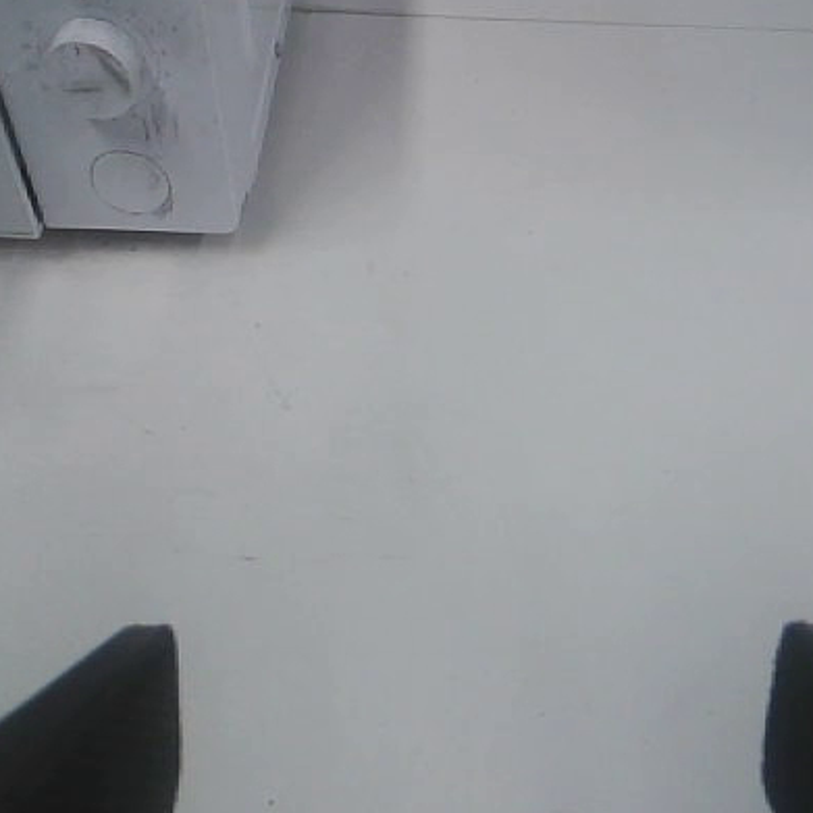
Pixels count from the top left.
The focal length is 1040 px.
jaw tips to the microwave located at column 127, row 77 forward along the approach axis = 354 mm
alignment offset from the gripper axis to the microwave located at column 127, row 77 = 136 mm to the left, 54 mm up
